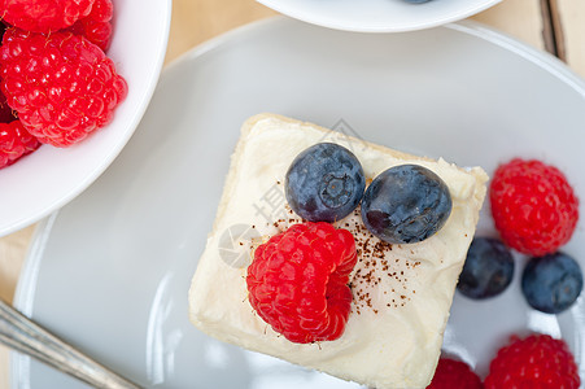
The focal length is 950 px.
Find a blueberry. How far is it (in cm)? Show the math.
Location: (406, 204)
Opposite edges: (362, 215), (449, 193)
Apparent size = √((449 − 362)² + (215 − 193)²) = 90 px
Actual size ≈ 1.7 cm
Distance from the camera = focal length × actual size ÷ apparent size = 950 × 1.7 ÷ 90 = 17.9 cm
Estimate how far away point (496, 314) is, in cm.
21.9
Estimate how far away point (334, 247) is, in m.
0.177
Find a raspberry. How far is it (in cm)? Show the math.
Location: (304, 282)
Opposite edges: (292, 341), (315, 223)
Apparent size = √((315 − 292)² + (341 − 223)²) = 120 px
Actual size ≈ 2.3 cm
Distance from the camera = focal length × actual size ÷ apparent size = 950 × 2.3 ÷ 120 = 18.2 cm
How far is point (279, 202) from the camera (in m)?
0.197
